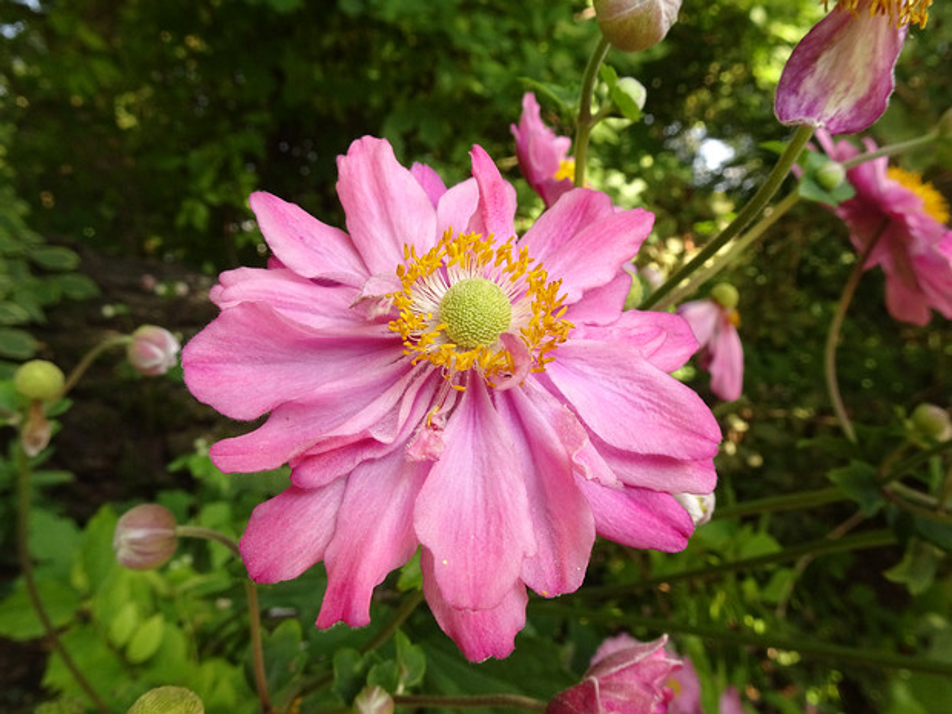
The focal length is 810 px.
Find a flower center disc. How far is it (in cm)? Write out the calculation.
Position in the image: (475, 312)
Opposite edges: (439, 309), (512, 315)
Apparent span = √((512 − 439)² + (315 − 309)²) = 73 px
Real span ≈ 1.0 cm
Distance from the camera = focal length × real span ÷ apparent span = 810 × 1.0 ÷ 73 = 11.1 cm
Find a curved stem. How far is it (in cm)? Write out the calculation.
Position in the image: (34, 588)
Opposite edges: (16, 447), (102, 711)
Apparent span = √((102 − 16)² + (711 − 447)²) = 278 px
Real span ≈ 5.7 cm
Distance from the camera = focal length × real span ÷ apparent span = 810 × 5.7 ÷ 278 = 16.6 cm
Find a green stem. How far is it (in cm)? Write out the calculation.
Position in the image: (750, 564)
Opposite edges: (578, 595), (894, 536)
Apparent span = √((894 − 578)² + (595 − 536)²) = 321 px
Real span ≈ 6.3 cm
Distance from the camera = focal length × real span ÷ apparent span = 810 × 6.3 ÷ 321 = 15.9 cm
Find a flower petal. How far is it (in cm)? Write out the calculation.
Position in the image: (476, 507)
Opposite edges: (476, 378), (476, 608)
Apparent span = 608 − 378 = 230 px
Real span ≈ 2.8 cm
Distance from the camera = focal length × real span ÷ apparent span = 810 × 2.8 ÷ 230 = 9.9 cm
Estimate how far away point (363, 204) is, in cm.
11.4
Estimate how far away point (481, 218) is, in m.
0.121
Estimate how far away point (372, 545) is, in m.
0.099
